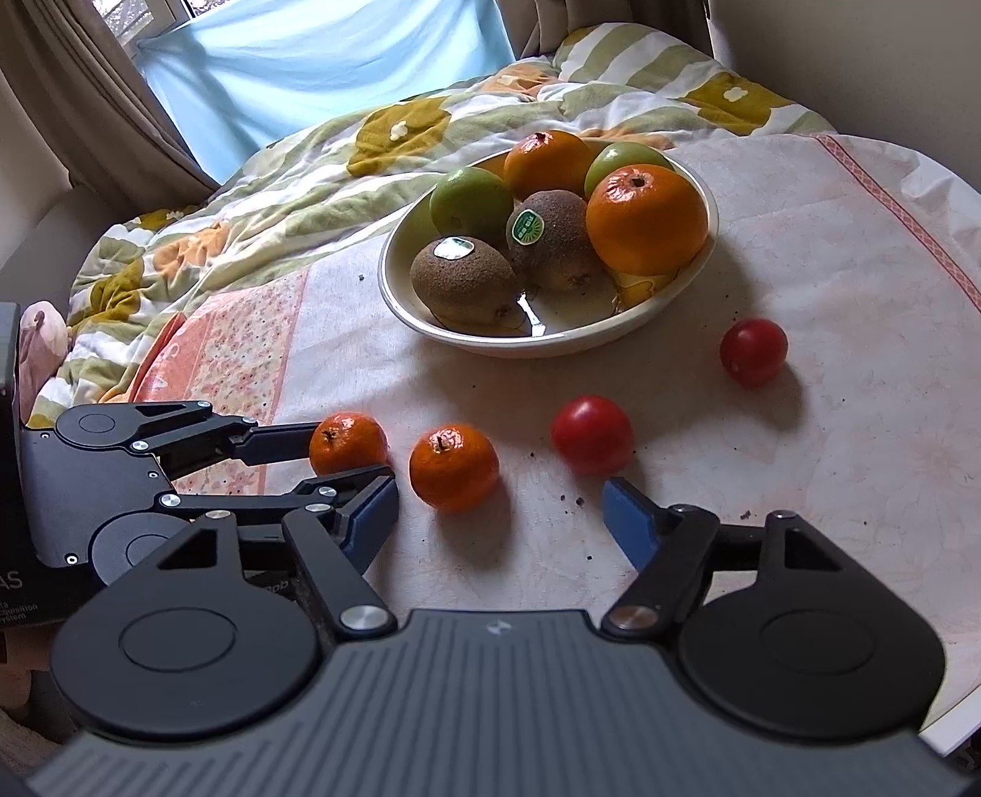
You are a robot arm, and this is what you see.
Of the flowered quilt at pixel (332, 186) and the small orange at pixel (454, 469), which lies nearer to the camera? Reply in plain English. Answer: Between the flowered quilt and the small orange at pixel (454, 469), the lens is nearest to the small orange.
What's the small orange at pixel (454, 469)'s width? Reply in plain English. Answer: A grasp on the small orange at pixel (454, 469) requires a jaw opening of about 36 millimetres.
